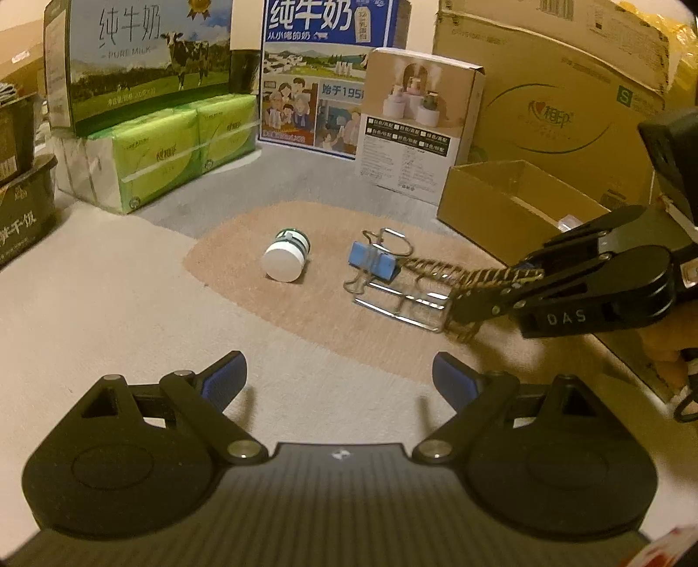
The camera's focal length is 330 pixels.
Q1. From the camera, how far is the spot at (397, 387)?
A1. Approx. 186 millimetres.

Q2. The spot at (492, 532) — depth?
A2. Approx. 35 millimetres.

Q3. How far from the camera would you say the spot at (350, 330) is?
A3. Approx. 218 millimetres.

